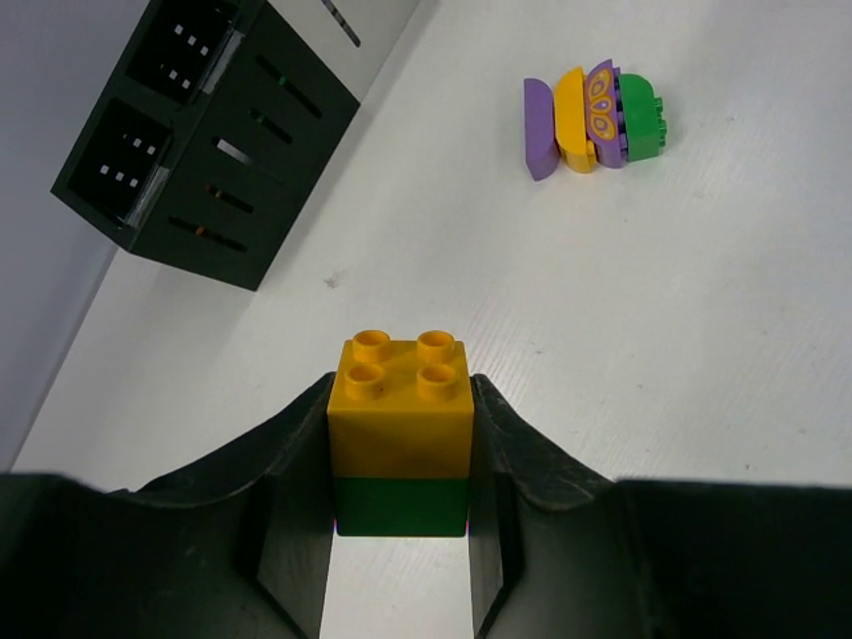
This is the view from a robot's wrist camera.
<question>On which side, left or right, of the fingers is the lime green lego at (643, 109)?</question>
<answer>right</answer>
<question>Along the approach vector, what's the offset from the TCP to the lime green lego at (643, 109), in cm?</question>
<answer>23.1 centimeters</answer>
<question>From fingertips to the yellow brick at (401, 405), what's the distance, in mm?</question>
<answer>40 millimeters</answer>
